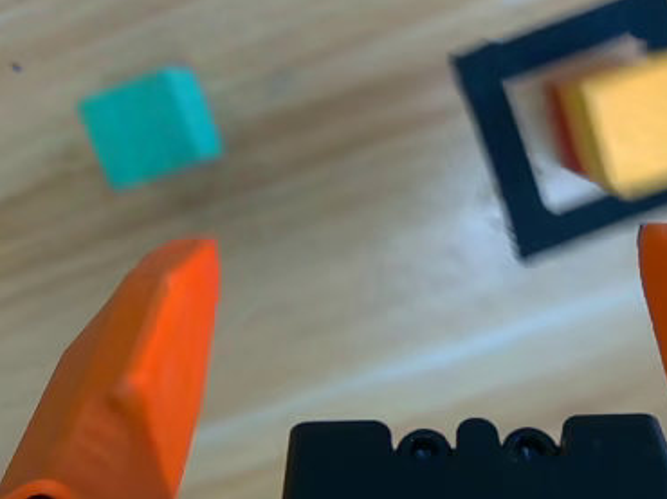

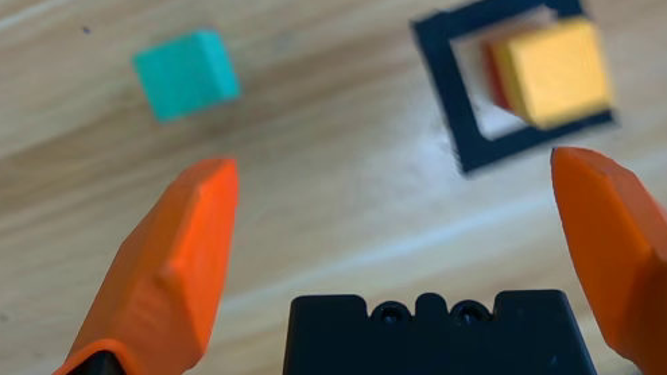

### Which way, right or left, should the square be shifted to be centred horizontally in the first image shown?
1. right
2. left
2.

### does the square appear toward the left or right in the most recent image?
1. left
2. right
2.

